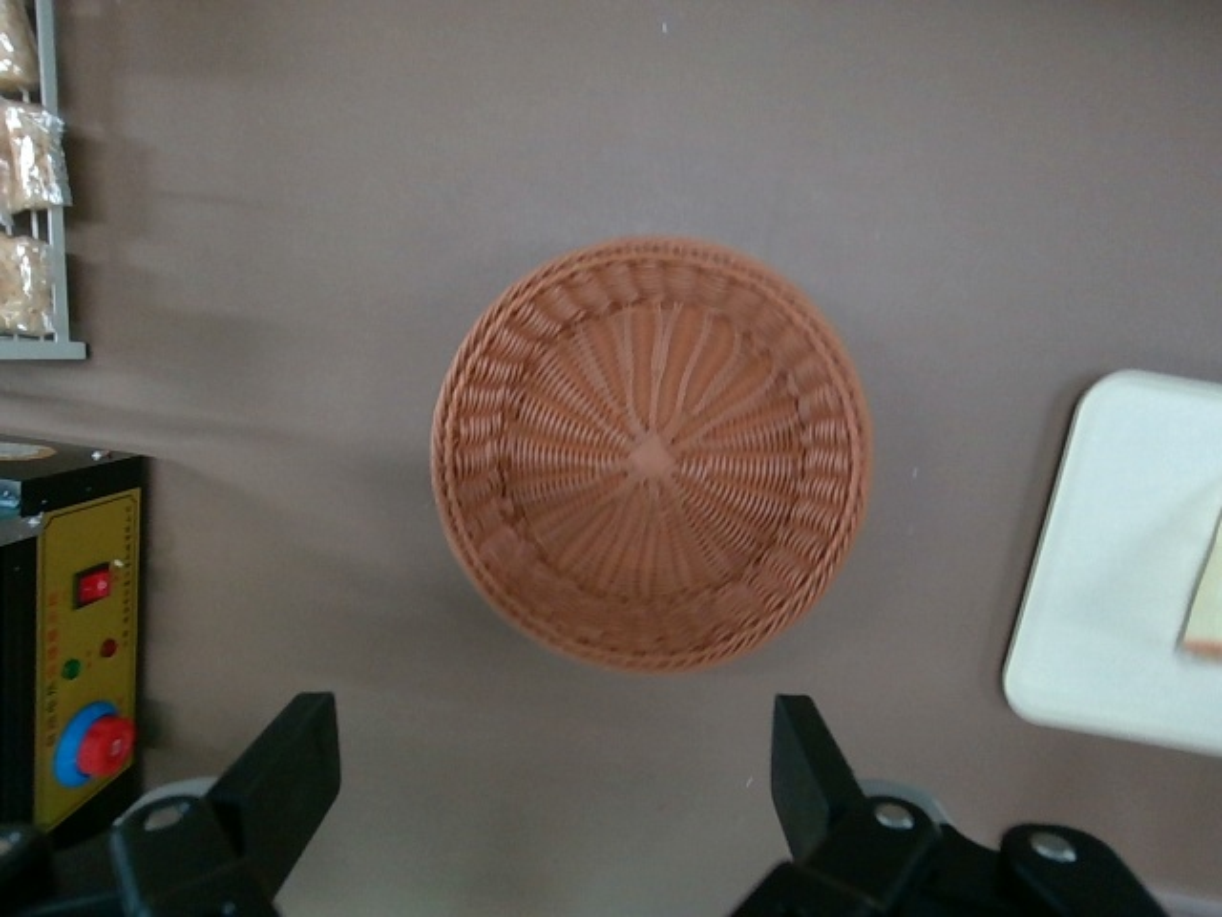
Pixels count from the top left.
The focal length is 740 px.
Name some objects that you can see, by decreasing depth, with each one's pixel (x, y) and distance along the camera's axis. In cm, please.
1. white cutting board: [1135, 511]; 53.5 cm
2. brown wicker basket: [652, 453]; 53.3 cm
3. gray metal rack: [48, 224]; 51.6 cm
4. black and yellow machine: [71, 516]; 49.0 cm

